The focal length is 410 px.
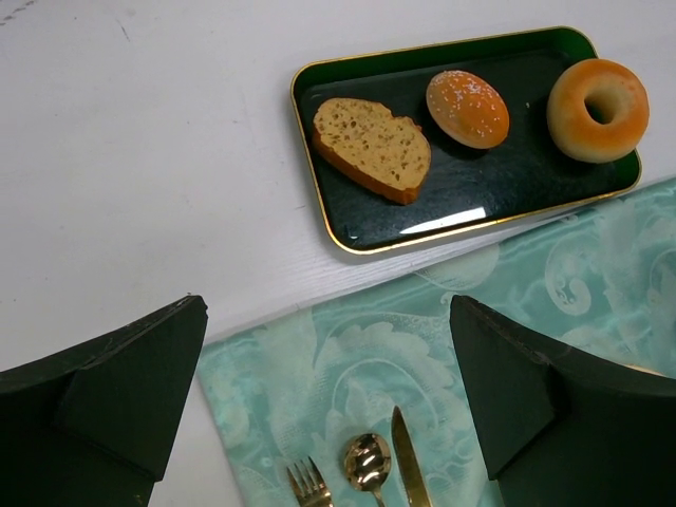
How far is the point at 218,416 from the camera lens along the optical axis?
0.315m

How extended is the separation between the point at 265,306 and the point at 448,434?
0.183m

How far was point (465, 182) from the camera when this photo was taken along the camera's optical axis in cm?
38.4

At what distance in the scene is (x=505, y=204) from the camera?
15.15 inches

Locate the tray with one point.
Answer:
(475, 180)

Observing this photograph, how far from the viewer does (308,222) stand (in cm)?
36.1

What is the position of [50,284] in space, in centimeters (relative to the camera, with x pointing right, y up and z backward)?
(-23.0, -2.0, -32.4)

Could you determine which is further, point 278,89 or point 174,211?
point 278,89

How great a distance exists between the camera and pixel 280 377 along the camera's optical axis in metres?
0.327

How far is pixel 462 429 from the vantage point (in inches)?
13.37

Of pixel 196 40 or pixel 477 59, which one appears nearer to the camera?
pixel 196 40

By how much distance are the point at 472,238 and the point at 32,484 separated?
1.148 feet

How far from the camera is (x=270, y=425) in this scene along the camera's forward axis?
0.320 meters

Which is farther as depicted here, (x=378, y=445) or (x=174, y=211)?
(x=174, y=211)

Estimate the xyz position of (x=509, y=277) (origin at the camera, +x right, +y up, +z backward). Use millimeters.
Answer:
(151, -16, -368)

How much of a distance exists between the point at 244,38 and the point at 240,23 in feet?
0.054

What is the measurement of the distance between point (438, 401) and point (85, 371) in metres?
0.305

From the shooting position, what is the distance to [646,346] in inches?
14.75
